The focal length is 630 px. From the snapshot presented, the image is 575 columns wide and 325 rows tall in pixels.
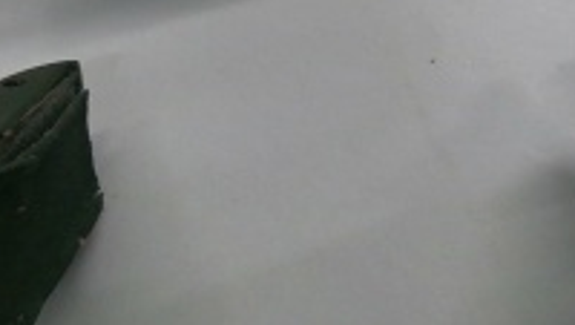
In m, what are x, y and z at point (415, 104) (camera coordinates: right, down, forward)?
(0.022, -0.010, 0.108)

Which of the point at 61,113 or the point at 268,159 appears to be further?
the point at 268,159

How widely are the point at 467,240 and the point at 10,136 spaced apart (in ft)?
0.224

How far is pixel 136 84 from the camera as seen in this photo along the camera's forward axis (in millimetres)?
110

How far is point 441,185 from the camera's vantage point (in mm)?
103

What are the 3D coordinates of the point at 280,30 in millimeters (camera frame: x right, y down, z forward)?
(-1, -25, 114)

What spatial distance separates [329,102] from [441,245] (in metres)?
0.031

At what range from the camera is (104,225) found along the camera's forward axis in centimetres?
10.1

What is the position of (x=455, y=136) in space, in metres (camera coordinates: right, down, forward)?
(0.029, -0.005, 0.106)

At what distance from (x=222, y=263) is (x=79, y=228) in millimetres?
22

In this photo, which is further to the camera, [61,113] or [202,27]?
[202,27]

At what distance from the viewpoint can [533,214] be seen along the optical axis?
0.101 meters

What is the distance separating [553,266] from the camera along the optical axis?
9.9 centimetres

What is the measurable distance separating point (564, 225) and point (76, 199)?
7.5 cm

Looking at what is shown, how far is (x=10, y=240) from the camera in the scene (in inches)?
2.86

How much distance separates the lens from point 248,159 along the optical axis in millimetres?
105

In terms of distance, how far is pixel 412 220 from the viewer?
101 mm

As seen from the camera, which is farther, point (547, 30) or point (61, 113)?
point (547, 30)

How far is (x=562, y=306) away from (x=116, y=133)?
7.7 cm

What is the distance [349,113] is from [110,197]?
0.138 ft

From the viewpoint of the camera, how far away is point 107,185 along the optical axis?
10.4cm
